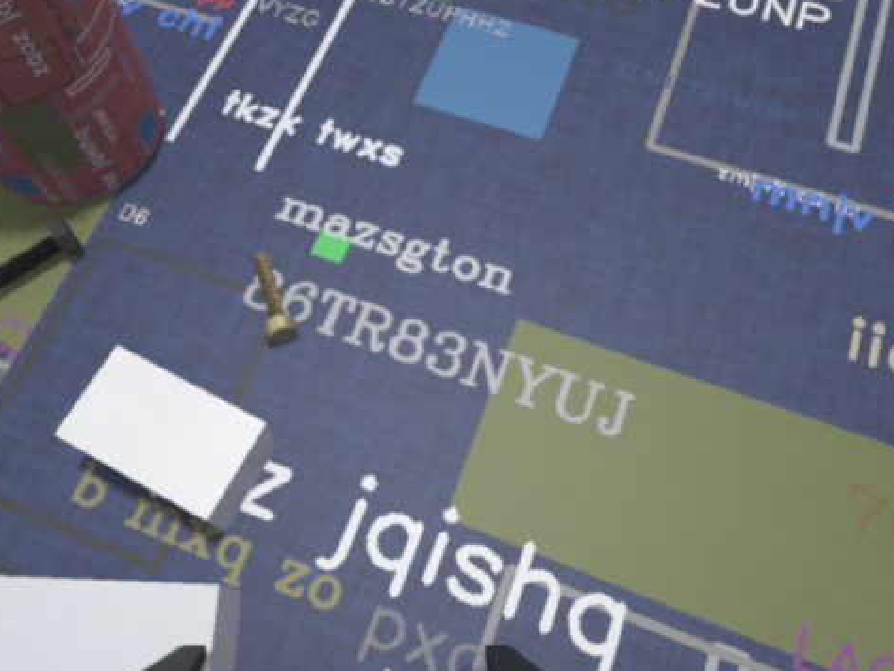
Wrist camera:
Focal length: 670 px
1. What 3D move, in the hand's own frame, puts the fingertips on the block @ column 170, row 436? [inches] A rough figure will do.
The block @ column 170, row 436 is 2 inches to the left, 2 inches up and 2 inches forward.
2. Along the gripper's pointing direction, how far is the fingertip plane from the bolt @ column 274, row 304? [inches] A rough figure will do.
Still 3 inches.
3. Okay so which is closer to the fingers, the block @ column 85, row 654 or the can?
The block is the closer one.
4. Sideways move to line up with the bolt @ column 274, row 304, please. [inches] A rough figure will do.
About 1 inch to the left.
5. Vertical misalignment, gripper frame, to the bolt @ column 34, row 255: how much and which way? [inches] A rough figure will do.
It's 4 inches up.
